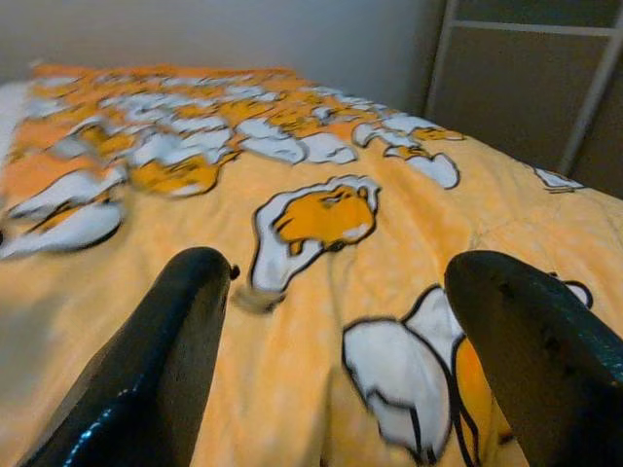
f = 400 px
sensor-to-spot at (x=312, y=317) distance = 0.309 meters
range the spot at (x=217, y=84) to the spot at (x=389, y=344) = 0.961 meters
depth reading for the spot at (x=438, y=307) = 0.342 meters
3D distance between the spot at (x=569, y=333) and the spot at (x=438, y=307) = 0.290 meters
the spot at (x=569, y=333) depth = 0.065 meters
camera-to-spot at (x=540, y=190) distance = 0.547 meters
the spot at (x=389, y=344) distance from viewpoint = 0.311 meters
deeper object, the spot at (x=217, y=84) vs the spot at (x=228, y=346) = the spot at (x=217, y=84)
